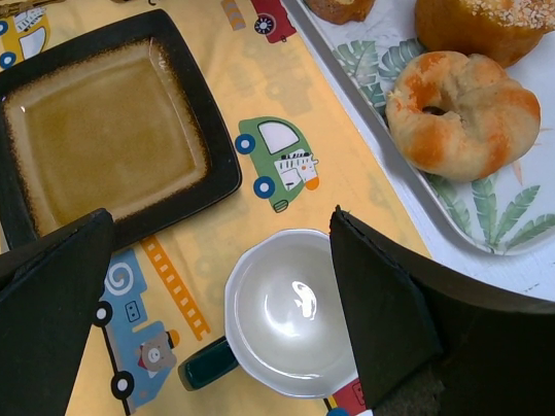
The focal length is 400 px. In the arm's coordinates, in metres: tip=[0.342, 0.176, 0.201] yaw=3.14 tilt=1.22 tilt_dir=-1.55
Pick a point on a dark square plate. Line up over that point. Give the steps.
Dark square plate: pixel (104, 128)
Going straight down, the gripper lands at: (240, 271)
Offset right in the picture ~ -0.123 m
Offset up in the picture ~ 0.124 m
Picture right, in the arm's axes = (cos(yaw), sin(yaw)) = (cos(3.14), sin(3.14)) = (-1.000, 0.002)
Picture up, in the arm's axes = (-sin(yaw), cos(yaw)) = (-0.002, -1.000)
Move = offset right * picture right + offset up * picture up = -0.123 * (-1.000, 0.002) + 0.124 * (-0.002, -1.000) = (0.123, -0.124) m
New position = tip + move = (0.342, 0.176) + (0.123, -0.124) = (0.465, 0.052) m
Length of the move = sqrt(0.123**2 + (-0.124)**2) = 0.175 m
Already lined up (within 0.02 m)? 0.175 >= 0.02, so no
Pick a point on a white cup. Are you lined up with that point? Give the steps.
White cup: pixel (295, 318)
Going straight down, the gripper lands at: (240, 271)
Offset right in the picture ~ 0.041 m
Offset up in the picture ~ -0.036 m
Picture right, in the arm's axes = (cos(yaw), sin(yaw)) = (cos(3.14), sin(3.14)) = (-1.000, 0.002)
Picture up, in the arm's axes = (-sin(yaw), cos(yaw)) = (-0.002, -1.000)
Move = offset right * picture right + offset up * picture up = 0.041 * (-1.000, 0.002) + (-0.036) * (-0.002, -1.000) = (-0.041, 0.036) m
New position = tip + move = (0.342, 0.176) + (-0.041, 0.036) = (0.301, 0.212) m
Length of the move = sqrt((-0.041)**2 + 0.036**2) = 0.055 m
Lined up (within 0.02 m)? 0.055 >= 0.02, so no
